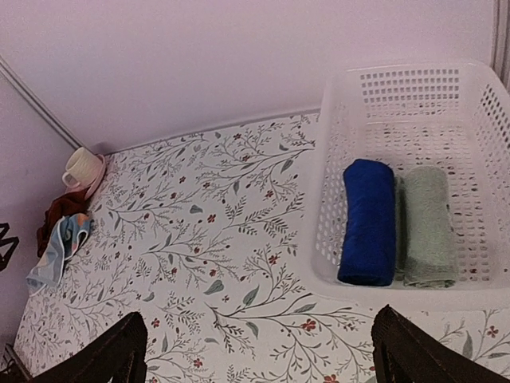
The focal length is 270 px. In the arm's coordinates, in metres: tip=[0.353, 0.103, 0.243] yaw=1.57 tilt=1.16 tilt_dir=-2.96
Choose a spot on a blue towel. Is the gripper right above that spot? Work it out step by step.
Blue towel: at (369, 254)
Spot straight below the gripper: (339, 355)
Error right in the image ≈ 0.051 m
Error up in the image ≈ 0.084 m
Image right, in the arm's axes = (cos(yaw), sin(yaw)) = (cos(1.57), sin(1.57)) = (0.001, 1.000)
Image up, in the arm's axes = (-sin(yaw), cos(yaw)) = (-1.000, 0.001)
Move = error right × image right + error up × image up = 0.051 × (0.001, 1.000) + 0.084 × (-1.000, 0.001) = (-0.084, 0.051) m
Goal = tip + move = (0.353, 0.103) + (-0.084, 0.051) = (0.269, 0.154) m
Length of the move = √((-0.084)² + 0.051²) = 0.098 m
Lined up (within 0.02 m)? 0.098 ≥ 0.02, so no
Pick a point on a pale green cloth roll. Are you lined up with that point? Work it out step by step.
Pale green cloth roll: at (431, 261)
Spot straight below the gripper: (339, 355)
Error right in the image ≈ 0.112 m
Error up in the image ≈ 0.066 m
Image right, in the arm's axes = (cos(yaw), sin(yaw)) = (cos(1.57), sin(1.57)) = (0.001, 1.000)
Image up, in the arm's axes = (-sin(yaw), cos(yaw)) = (-1.000, 0.001)
Move = error right × image right + error up × image up = 0.112 × (0.001, 1.000) + 0.066 × (-1.000, 0.001) = (-0.066, 0.112) m
Goal = tip + move = (0.353, 0.103) + (-0.066, 0.112) = (0.287, 0.215) m
Length of the move = √((-0.066)² + 0.112²) = 0.130 m
Lined up (within 0.02 m)? 0.130 ≥ 0.02, so no
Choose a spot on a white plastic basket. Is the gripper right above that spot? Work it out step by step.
White plastic basket: at (406, 116)
Spot straight below the gripper: (339, 355)
Error right in the image ≈ 0.183 m
Error up in the image ≈ 0.324 m
Image right, in the arm's axes = (cos(yaw), sin(yaw)) = (cos(1.57), sin(1.57)) = (0.001, 1.000)
Image up, in the arm's axes = (-sin(yaw), cos(yaw)) = (-1.000, 0.001)
Move = error right × image right + error up × image up = 0.183 × (0.001, 1.000) + 0.324 × (-1.000, 0.001) = (-0.324, 0.183) m
Goal = tip + move = (0.353, 0.103) + (-0.324, 0.183) = (0.029, 0.286) m
Length of the move = √((-0.324)² + 0.183²) = 0.372 m
Lined up (within 0.02 m)? 0.372 ≥ 0.02, so no
